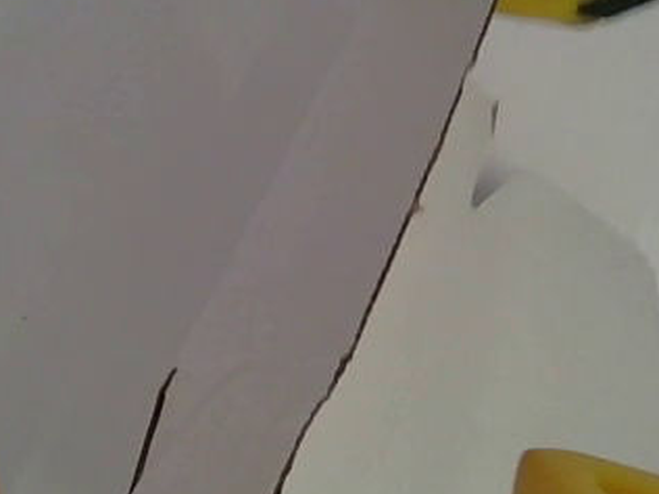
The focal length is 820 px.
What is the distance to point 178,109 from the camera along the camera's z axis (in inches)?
13.18

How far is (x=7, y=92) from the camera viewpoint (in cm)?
32.1

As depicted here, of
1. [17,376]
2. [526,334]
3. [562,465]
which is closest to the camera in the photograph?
[562,465]

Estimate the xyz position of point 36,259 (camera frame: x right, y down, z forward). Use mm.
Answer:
(-114, 5, 309)

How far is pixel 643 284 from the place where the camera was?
352 mm

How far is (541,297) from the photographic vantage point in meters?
0.342

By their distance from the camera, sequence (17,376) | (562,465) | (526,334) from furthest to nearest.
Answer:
(526,334), (17,376), (562,465)

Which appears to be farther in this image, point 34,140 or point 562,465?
point 34,140

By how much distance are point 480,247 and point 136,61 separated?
16.2cm

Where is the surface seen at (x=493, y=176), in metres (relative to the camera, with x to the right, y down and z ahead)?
(0.068, -0.030, 0.350)

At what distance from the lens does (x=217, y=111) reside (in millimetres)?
338

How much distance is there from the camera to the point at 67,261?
12.27 inches

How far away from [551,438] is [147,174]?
0.620ft

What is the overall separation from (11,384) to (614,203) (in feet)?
0.838

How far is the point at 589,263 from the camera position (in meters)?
0.349

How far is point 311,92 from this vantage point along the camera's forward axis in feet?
1.144

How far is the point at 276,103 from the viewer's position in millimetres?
344

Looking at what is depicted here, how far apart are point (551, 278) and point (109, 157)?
187mm

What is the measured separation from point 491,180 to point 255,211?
100 mm

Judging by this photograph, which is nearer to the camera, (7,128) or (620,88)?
(7,128)

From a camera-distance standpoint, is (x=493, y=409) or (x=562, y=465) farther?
(x=493, y=409)

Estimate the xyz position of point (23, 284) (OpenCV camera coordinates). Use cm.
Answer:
(-11.7, 1.5, 30.6)
